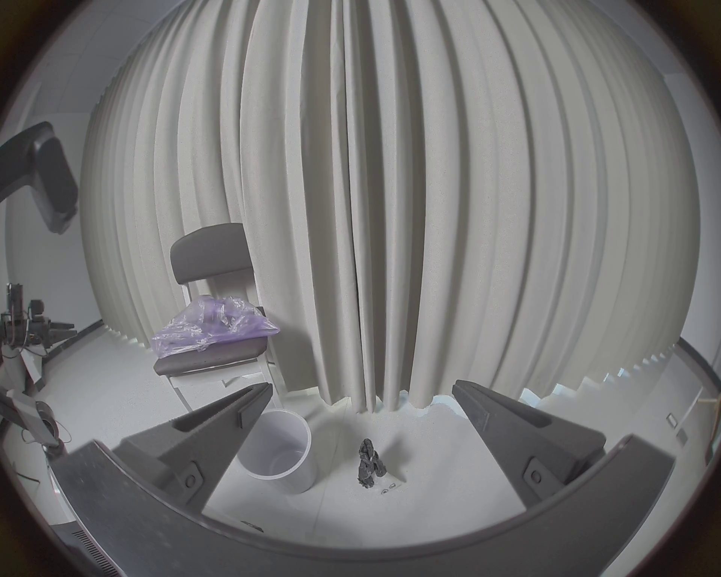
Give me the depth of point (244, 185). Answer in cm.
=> 52.2 centimeters
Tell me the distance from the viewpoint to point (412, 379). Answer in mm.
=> 706 millimeters
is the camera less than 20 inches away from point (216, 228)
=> no
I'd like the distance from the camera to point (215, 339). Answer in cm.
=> 47.2 centimeters
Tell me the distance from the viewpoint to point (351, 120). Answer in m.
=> 0.379 meters
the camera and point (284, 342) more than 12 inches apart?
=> yes
